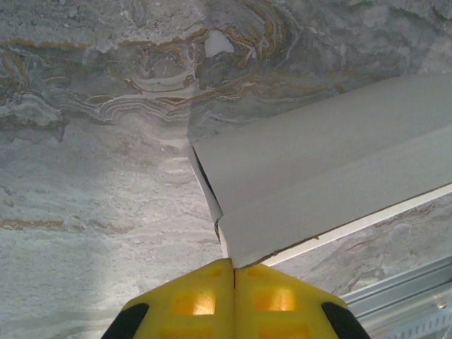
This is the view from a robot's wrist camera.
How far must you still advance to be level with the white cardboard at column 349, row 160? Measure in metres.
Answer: roughly 0.041 m
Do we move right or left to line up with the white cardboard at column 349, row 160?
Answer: right
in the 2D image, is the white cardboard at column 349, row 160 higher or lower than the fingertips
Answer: higher
